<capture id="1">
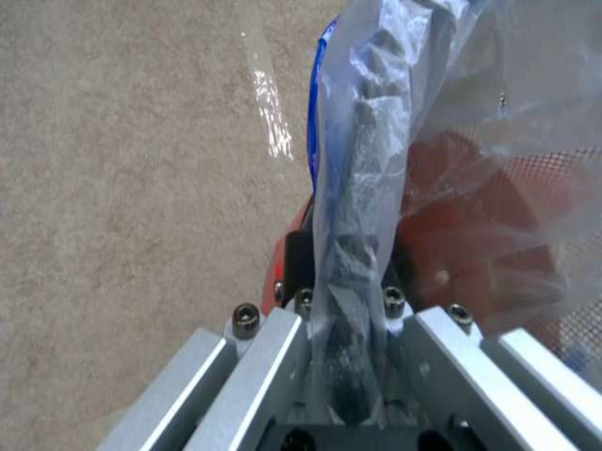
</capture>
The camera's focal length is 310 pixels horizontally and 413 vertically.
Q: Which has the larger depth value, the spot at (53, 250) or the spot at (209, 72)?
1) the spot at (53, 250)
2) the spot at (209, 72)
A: 2
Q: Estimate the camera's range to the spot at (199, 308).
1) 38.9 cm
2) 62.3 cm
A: 1
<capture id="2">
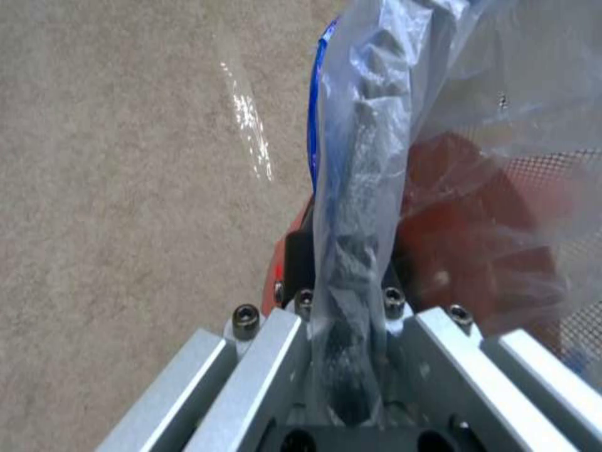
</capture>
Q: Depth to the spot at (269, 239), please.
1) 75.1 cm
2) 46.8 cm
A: 2
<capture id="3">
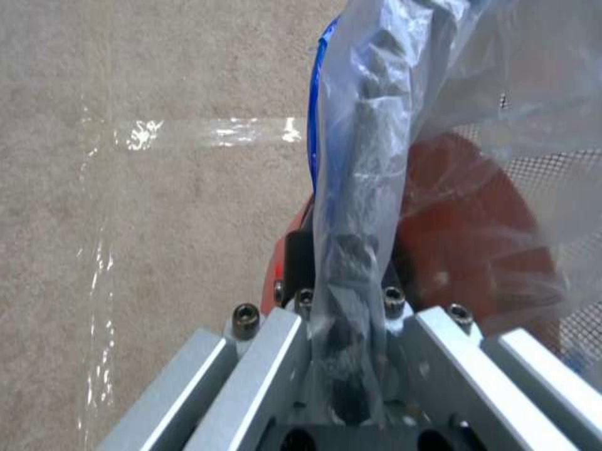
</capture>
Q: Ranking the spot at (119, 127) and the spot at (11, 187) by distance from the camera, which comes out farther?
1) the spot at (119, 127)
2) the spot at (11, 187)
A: 1
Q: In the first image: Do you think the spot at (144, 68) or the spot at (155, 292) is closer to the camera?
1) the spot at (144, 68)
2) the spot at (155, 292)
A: 2
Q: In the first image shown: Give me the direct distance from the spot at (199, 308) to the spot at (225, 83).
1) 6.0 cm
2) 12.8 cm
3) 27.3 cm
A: 3
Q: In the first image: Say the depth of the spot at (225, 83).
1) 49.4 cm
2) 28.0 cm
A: 1
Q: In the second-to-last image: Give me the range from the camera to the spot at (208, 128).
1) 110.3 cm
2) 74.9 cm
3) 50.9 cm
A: 3
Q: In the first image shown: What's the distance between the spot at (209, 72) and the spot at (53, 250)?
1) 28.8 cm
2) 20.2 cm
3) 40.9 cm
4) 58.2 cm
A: 1
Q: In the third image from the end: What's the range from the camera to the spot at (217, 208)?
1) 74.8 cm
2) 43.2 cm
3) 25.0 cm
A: 2
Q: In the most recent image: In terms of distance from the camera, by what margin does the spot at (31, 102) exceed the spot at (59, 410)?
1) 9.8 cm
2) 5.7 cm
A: 1
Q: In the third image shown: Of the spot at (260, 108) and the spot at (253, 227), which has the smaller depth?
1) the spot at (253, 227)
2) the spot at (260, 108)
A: 1
